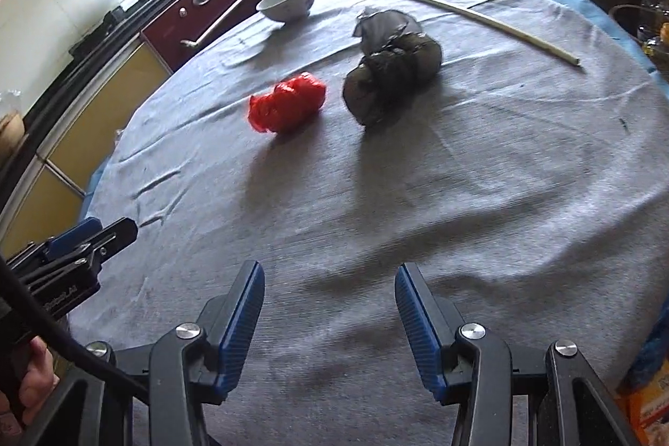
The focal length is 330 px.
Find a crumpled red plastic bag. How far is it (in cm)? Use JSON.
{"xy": [290, 102], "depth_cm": 31.3}
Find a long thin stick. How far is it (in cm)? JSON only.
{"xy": [474, 16], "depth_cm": 33.6}
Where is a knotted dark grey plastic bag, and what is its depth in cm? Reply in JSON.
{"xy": [391, 67], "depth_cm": 26.2}
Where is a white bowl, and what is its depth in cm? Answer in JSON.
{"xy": [287, 1], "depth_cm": 49.6}
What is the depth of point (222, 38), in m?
0.692
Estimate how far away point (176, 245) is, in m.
0.308
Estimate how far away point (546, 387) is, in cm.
6.0
